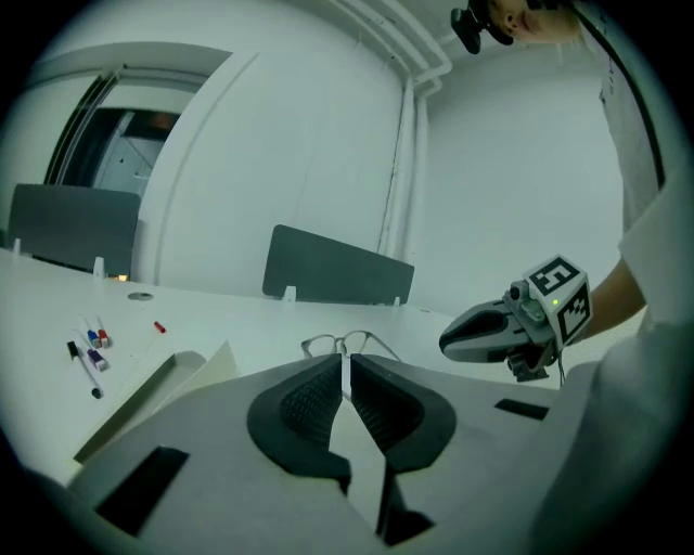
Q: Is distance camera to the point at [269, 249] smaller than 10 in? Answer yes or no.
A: no
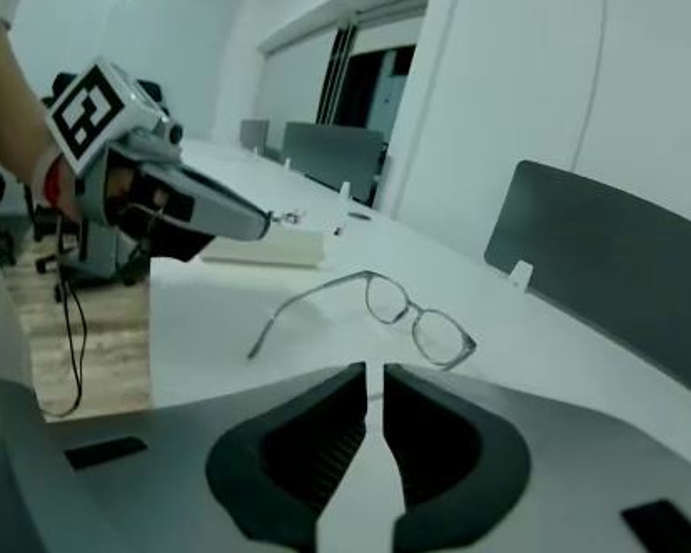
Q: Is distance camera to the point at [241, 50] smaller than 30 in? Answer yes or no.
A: no
